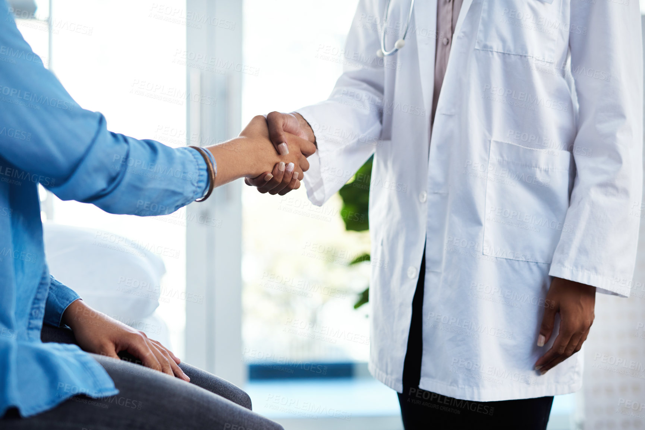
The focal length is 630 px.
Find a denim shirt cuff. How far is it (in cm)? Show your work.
Pixel: (204, 170)
Edges: (204, 148), (205, 195)
Size in the image = √((205 − 204)² + (195 − 148)²) = 47 px
Physical size ≈ 6.9 cm
Distance from the camera = focal length × physical size / size in the image = 630 × 6.9 / 47 = 92.5 cm
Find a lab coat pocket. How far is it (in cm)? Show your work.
Pixel: (526, 201)
Edges: (518, 259), (532, 148)
Size in the image = √((532 − 518)² + (259 − 148)²) = 112 px
Physical size ≈ 18.2 cm
Distance from the camera = focal length × physical size / size in the image = 630 × 18.2 / 112 = 102.4 cm
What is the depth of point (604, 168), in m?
0.959
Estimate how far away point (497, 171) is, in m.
1.023
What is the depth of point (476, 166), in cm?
102.7
